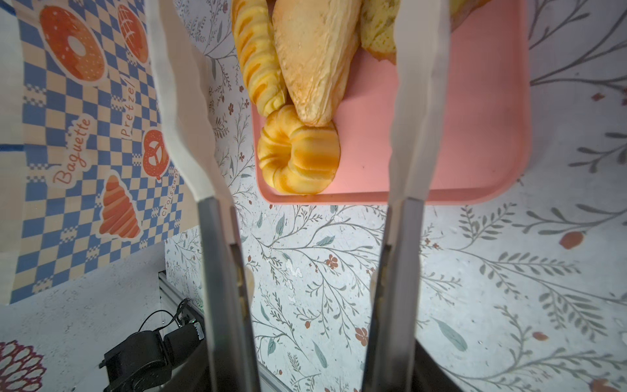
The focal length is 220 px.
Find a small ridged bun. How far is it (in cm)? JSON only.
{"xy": [297, 149], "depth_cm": 19.8}
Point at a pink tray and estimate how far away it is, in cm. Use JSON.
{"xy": [486, 138], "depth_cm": 14.7}
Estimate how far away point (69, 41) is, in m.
0.179
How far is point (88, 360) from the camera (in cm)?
57.9
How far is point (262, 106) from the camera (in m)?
0.234
